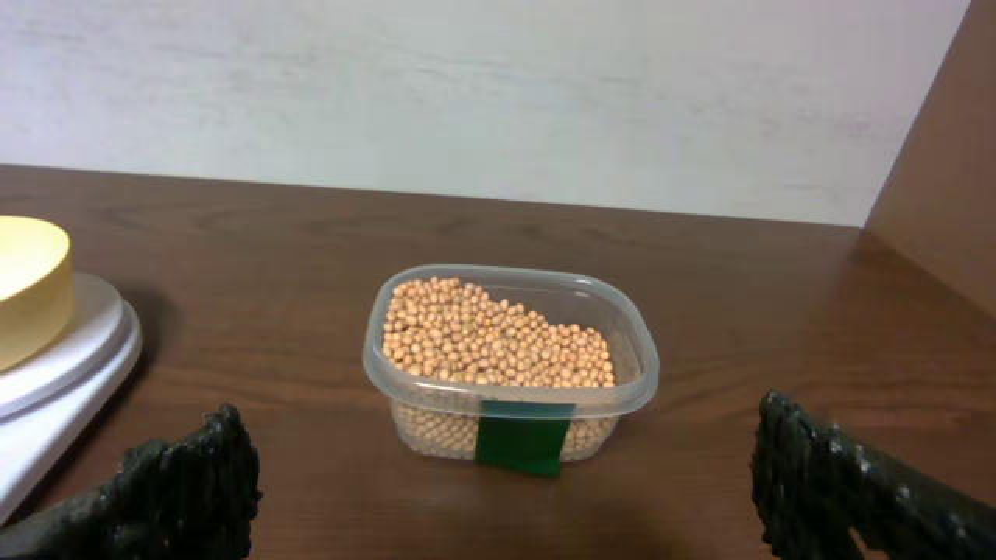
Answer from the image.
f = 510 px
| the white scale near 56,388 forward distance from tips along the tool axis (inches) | 5.7 |
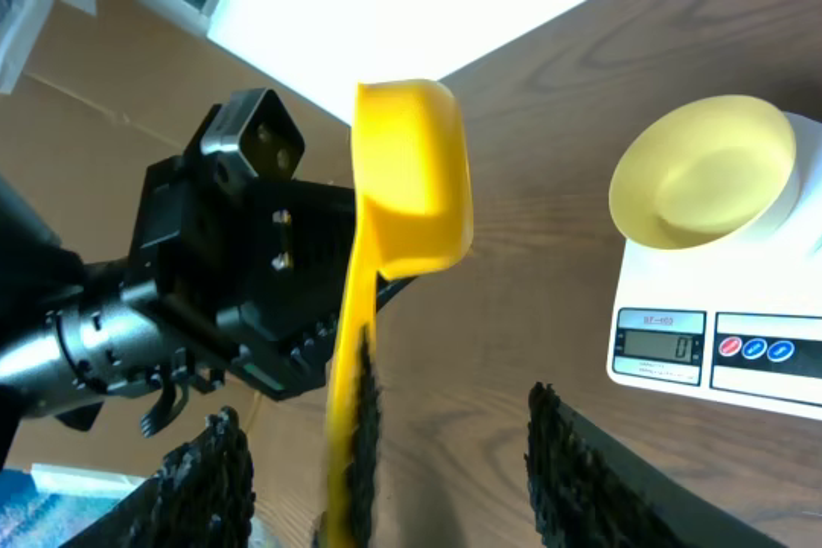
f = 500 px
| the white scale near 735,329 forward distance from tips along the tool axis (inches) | 8.8 |
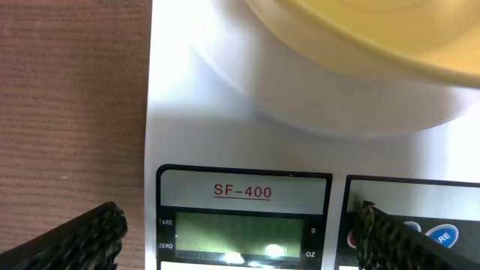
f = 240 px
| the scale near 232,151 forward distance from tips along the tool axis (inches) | 0.4 |
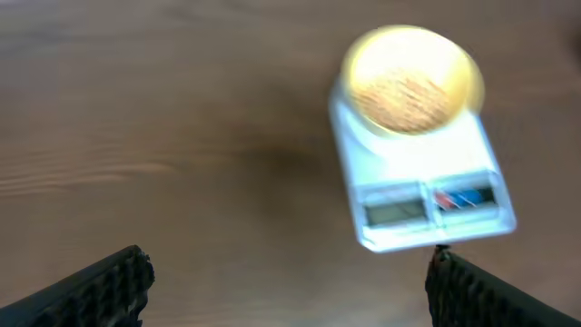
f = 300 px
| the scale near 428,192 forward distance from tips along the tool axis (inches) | 7.3 |
